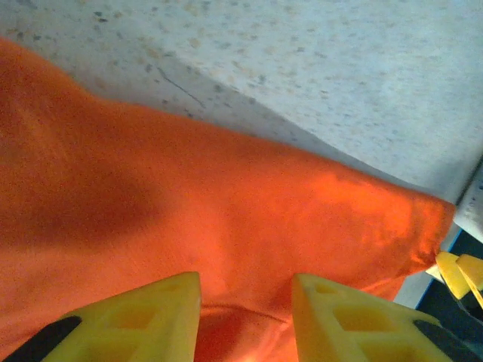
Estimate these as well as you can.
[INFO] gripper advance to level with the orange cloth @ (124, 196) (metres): 0.04
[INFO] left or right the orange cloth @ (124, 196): left
